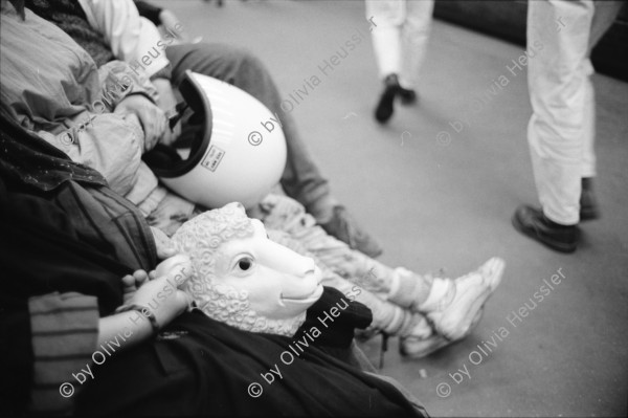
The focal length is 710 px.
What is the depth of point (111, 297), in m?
1.327
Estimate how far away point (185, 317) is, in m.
1.389
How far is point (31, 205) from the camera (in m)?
1.305
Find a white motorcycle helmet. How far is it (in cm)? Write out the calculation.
Position in the image: (223, 147)
Endpoints: (218, 206), (229, 84)
Apparent span = sqrt((229 - 218)^2 + (206 - 84)^2) = 122 px
Physical span: about 28.3 cm
Depth = focal length * physical span / apparent span = 710 * 28.3 / 122 = 164.7 cm
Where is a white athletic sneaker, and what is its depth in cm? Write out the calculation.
Position in the image: (461, 300)
Endpoints: (433, 326), (502, 260)
Apparent span = sqrt((502 - 433)^2 + (326 - 260)^2) = 95 px
Physical span: about 25.4 cm
Depth = focal length * physical span / apparent span = 710 * 25.4 / 95 = 189.8 cm
